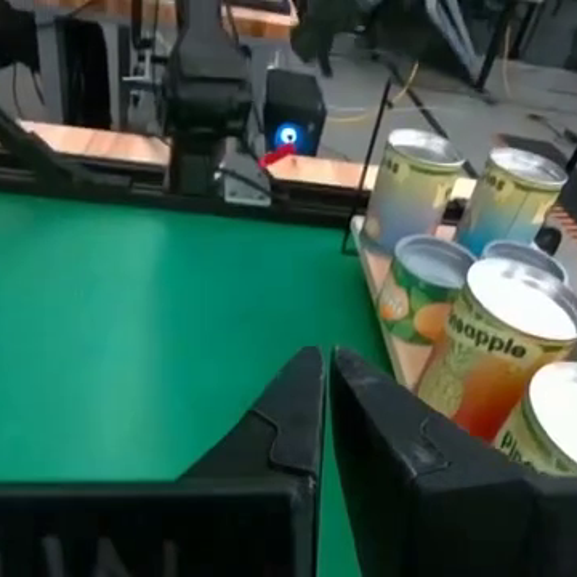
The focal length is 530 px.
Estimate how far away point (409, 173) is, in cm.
42.0
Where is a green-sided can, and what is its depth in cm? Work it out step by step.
Position in the image: (430, 265)
Opposite edges: (398, 338), (441, 239)
Apparent size = sqrt((441 - 398)**2 + (338 - 239)**2) = 108 px
Physical size ~ 8.1 cm
Distance from the camera = focal length * physical size / apparent size = 530 * 8.1 / 108 = 39.8 cm
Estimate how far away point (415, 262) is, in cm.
37.6
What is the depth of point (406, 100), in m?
3.502
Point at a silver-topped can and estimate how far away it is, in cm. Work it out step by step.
Position in the image: (420, 167)
Opposite edges: (376, 182), (445, 203)
Apparent size = sqrt((445 - 376)**2 + (203 - 182)**2) = 72 px
Physical size ~ 6.0 cm
Distance from the camera = focal length * physical size / apparent size = 530 * 6.0 / 72 = 44.2 cm
